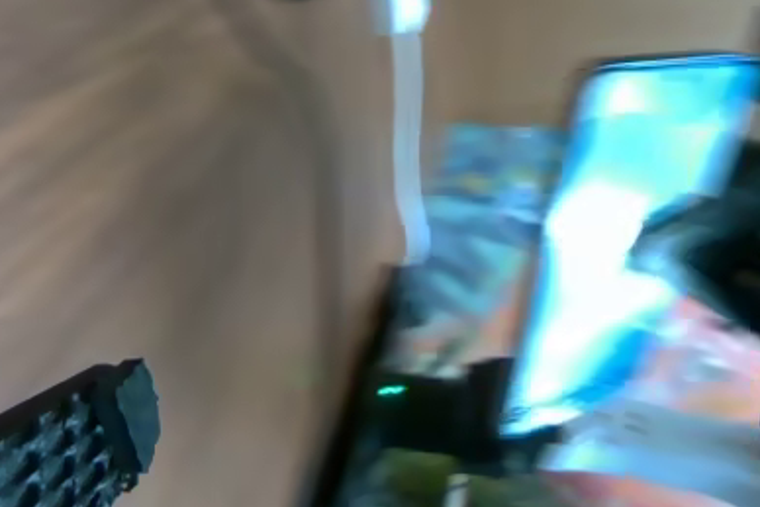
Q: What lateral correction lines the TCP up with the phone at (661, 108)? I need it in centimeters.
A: right 7.2
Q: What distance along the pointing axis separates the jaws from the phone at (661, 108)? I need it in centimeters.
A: 12.0
